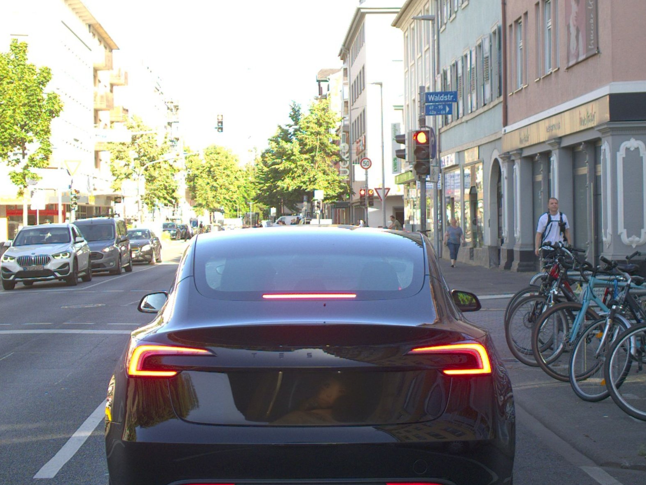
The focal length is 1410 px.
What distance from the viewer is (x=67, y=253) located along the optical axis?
3458cm

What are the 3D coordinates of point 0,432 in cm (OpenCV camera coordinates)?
(-230, 134, 1006)

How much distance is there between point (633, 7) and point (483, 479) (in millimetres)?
22692

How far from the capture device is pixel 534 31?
3799cm

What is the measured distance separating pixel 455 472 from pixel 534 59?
33.2m

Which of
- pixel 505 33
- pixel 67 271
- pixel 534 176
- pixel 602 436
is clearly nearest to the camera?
pixel 602 436

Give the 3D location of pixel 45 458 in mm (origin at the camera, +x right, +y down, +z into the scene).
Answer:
(-1770, 1372, 9006)

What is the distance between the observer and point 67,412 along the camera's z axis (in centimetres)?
1109

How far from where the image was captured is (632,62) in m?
27.3

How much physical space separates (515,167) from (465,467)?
34.6m

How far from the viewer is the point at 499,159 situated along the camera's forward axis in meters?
43.4

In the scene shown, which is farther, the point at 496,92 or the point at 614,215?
the point at 496,92

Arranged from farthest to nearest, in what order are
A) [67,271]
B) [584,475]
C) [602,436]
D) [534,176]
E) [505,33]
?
[505,33]
[534,176]
[67,271]
[602,436]
[584,475]

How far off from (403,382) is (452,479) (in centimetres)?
44

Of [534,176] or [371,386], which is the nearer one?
[371,386]

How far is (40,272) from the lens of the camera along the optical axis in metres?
34.1

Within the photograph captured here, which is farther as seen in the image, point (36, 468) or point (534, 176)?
point (534, 176)

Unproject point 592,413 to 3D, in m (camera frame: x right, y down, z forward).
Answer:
(2.05, 1.29, 10.76)

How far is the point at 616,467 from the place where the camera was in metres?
8.58

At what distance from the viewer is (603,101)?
28.8 meters

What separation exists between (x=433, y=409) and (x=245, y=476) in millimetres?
807

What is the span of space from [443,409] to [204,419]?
3.14 feet

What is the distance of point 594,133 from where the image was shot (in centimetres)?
3009
